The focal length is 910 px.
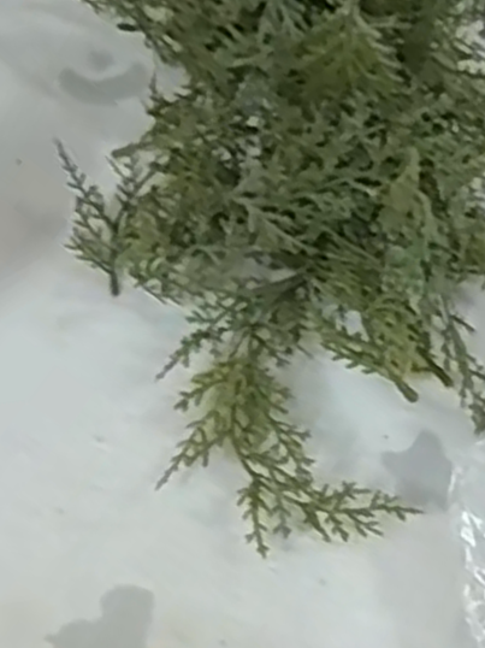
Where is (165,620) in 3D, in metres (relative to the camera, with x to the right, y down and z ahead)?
(-0.032, 0.124, 0.373)

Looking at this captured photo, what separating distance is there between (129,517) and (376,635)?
0.12 metres

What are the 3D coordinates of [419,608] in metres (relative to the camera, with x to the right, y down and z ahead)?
(0.072, 0.116, 0.362)

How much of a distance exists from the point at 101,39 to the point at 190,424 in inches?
11.44

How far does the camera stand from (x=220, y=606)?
37.4 centimetres

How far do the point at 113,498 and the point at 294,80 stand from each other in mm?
215

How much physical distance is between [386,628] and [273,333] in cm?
14.2

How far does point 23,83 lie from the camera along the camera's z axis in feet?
1.87

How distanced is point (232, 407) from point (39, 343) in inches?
4.22

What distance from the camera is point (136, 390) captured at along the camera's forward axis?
435 millimetres

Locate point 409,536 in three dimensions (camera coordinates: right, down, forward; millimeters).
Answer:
(70, 89, 376)

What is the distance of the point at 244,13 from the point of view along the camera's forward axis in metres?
0.46

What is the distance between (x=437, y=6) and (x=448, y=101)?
0.158 ft

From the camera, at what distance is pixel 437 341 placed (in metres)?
0.42

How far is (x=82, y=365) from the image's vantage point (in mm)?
444

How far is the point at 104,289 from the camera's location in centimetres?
47.0

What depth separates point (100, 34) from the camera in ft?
1.93

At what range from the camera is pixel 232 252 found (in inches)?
17.39
